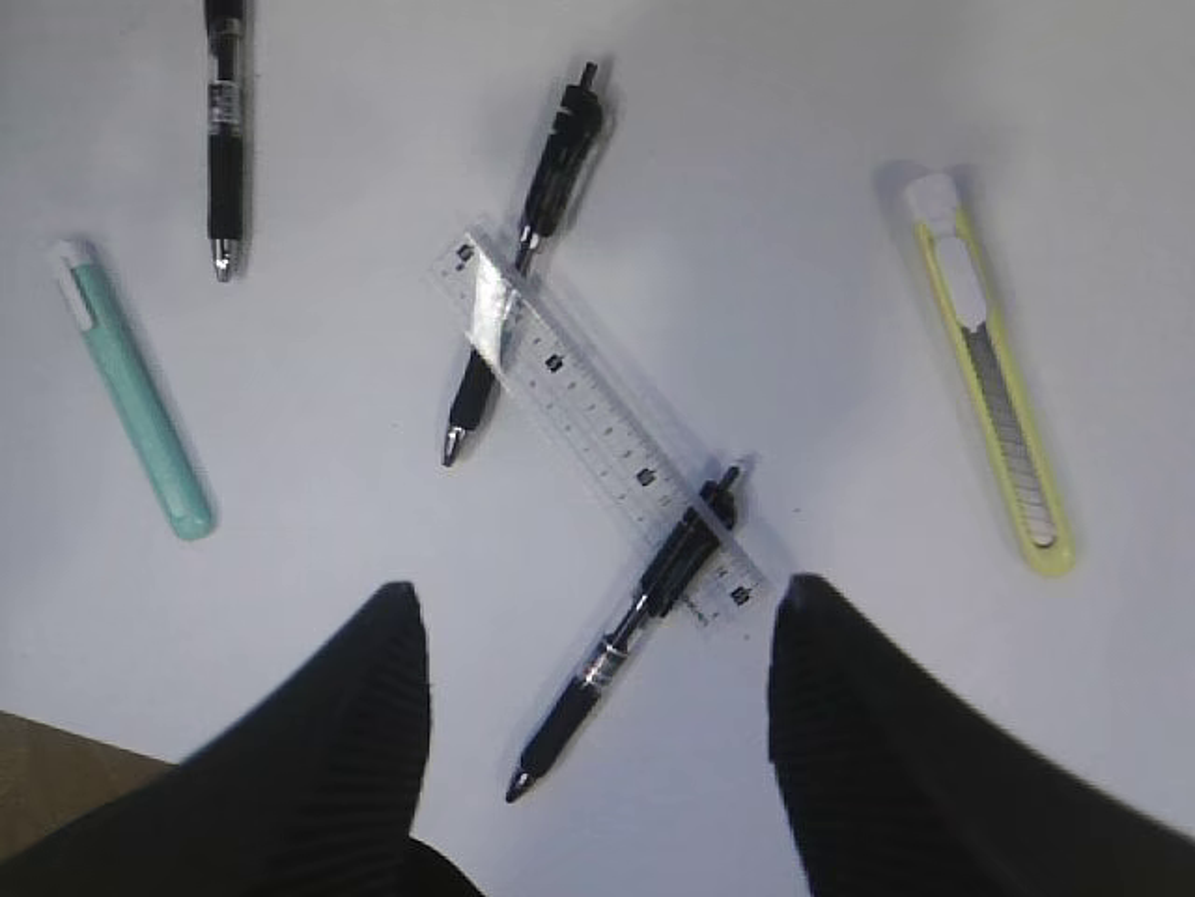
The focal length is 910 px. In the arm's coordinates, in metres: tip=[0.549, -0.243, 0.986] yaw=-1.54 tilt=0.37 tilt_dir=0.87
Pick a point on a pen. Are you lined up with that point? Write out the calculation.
Pen: pixel (626, 645)
Spot straight below the gripper: (745, 388)
Offset right in the image ≈ -0.037 m
Offset up in the image ≈ -0.089 m
Image right, in the arm's axes = (cos(yaw), sin(yaw)) = (cos(-1.54), sin(-1.54)) = (0.031, -1.000)
Image up, in the arm's axes = (-sin(yaw), cos(yaw)) = (1.000, 0.031)
Move = offset right · image right + offset up · image up = -0.037 · (0.031, -1.000) + (-0.089) · (1.000, 0.031) = (-0.090, 0.034) m
New position = tip + move = (0.549, -0.243) + (-0.090, 0.034) = (0.459, -0.209) m
Distance to move = √((-0.090)² + 0.034²) = 0.096 m
Lined up (within 0.02 m)? 0.096 ≥ 0.02, so no
